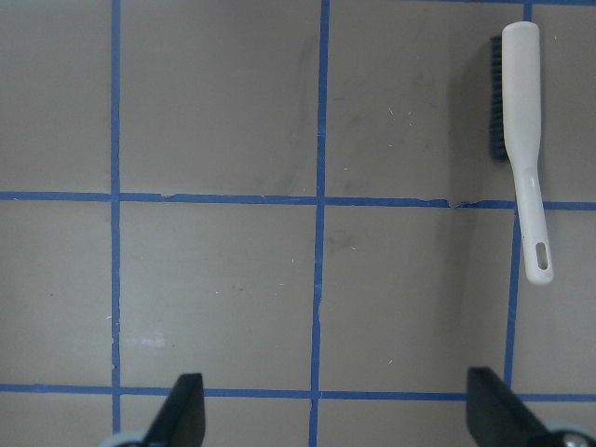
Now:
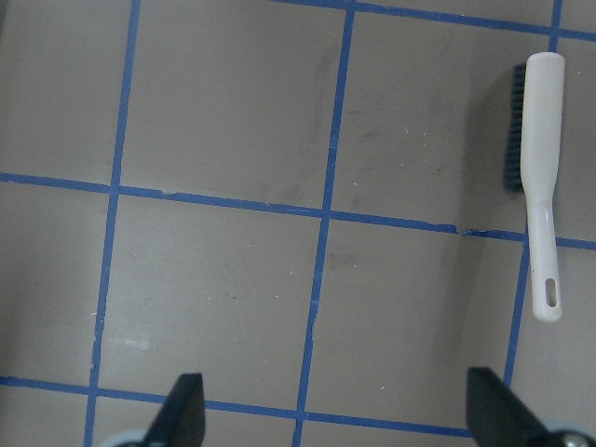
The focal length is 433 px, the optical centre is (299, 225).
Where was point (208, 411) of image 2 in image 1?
[224, 401]
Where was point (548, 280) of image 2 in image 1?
[538, 244]
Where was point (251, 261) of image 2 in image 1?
[254, 253]
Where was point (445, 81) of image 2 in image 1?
[425, 59]
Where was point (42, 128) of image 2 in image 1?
[39, 144]
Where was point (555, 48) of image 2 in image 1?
[530, 16]
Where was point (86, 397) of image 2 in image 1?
[110, 396]
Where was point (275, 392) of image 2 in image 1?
[288, 375]
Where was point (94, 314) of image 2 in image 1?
[109, 317]
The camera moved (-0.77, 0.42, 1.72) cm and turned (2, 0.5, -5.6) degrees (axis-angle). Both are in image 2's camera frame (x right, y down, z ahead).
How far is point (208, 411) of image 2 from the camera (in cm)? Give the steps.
In image 1: (224, 401)
Lens distortion: small
With the camera's turn undone = (224, 401) rotated by (-2, -0.5, 5.6) degrees = (201, 411)
Shift in x = 201 - 208 = -7 px, too small to triangulate
Estimated depth ≈ 50.9 cm
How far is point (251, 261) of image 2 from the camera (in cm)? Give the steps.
In image 1: (254, 253)
Lens distortion: small
With the camera's turn undone = (254, 253) rotated by (-2, -0.5, 5.6) degrees = (247, 263)
Shift in x = 247 - 251 = -4 px, too small to triangulate
Estimated depth ≈ 50.1 cm
